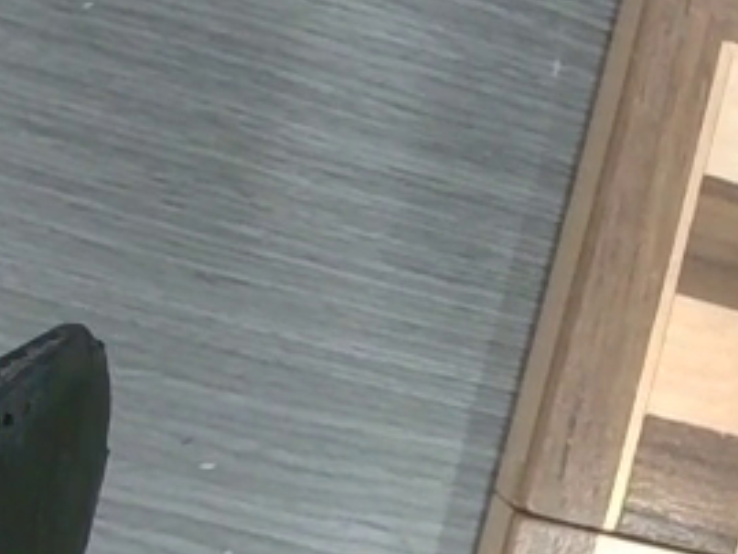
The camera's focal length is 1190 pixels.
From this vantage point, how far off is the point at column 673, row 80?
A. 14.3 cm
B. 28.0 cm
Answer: B
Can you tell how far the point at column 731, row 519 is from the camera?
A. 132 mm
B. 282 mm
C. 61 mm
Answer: B
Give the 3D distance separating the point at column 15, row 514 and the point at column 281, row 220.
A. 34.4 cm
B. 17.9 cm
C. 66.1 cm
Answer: B
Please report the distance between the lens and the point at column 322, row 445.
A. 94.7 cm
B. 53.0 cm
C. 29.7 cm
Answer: C
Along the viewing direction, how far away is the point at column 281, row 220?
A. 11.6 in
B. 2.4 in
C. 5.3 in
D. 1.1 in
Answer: A
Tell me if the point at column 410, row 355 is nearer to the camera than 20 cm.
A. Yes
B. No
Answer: B
